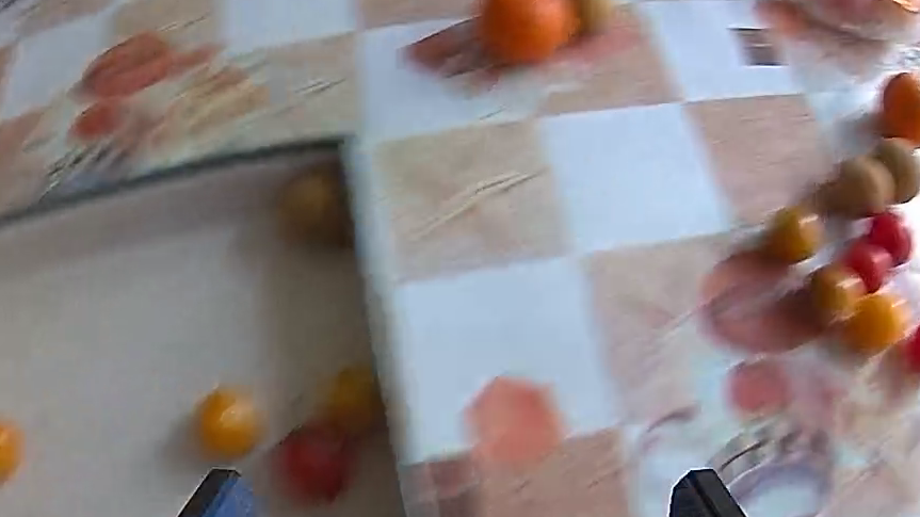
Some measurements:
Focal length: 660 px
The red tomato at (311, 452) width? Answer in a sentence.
To fit around the red tomato at (311, 452), the fingers should spread 2.2 cm.
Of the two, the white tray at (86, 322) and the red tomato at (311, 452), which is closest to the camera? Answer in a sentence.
Of the white tray at (86, 322) and the red tomato at (311, 452), the lower depth value goes to the red tomato.
